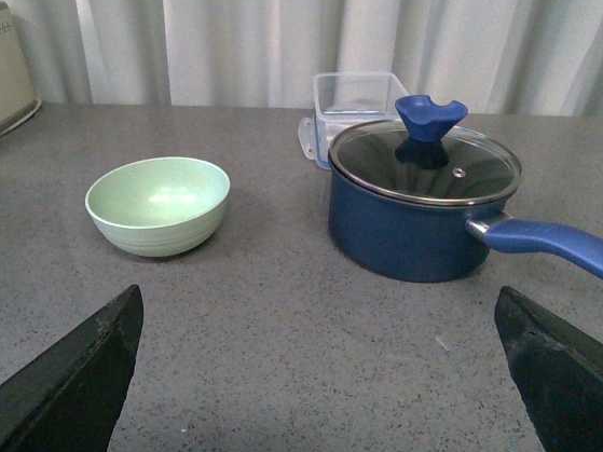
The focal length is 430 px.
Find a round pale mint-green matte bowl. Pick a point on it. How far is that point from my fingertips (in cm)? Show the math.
Where the fingertips would meet: at (309, 296), depth ≈ 10.0 cm
Round pale mint-green matte bowl: at (156, 206), depth ≈ 46.3 cm
Ahead = object depth − fingertip depth = 46.3 − 10.0 = 36.3 cm
Right of the fingertips ≈ -13.6 cm
Down from the fingertips ≈ -1.6 cm
Straight-line distance = √(ahead² + right² + down²) = √(36.3² + (-13.6)² + (-1.6)²) = 38.8 cm
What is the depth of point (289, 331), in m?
0.33
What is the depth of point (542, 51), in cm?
73.2
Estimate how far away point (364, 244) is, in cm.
38.1
